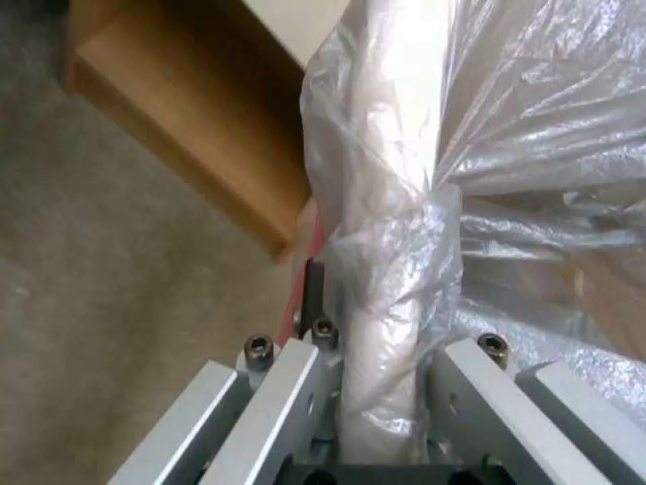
What is the depth value of the spot at (220,209)?
1. 58.0 cm
2. 273.7 cm
3. 26.7 cm
4. 126.0 cm
Answer: 1
Is the separation between the table located at (194,141) and the camera under 30 cm?
1. Yes
2. No
Answer: 2
Could you estimate how far the spot at (207,182) is from the camera?
1. 89.7 cm
2. 33.7 cm
3. 20.7 cm
4. 55.0 cm
Answer: 4
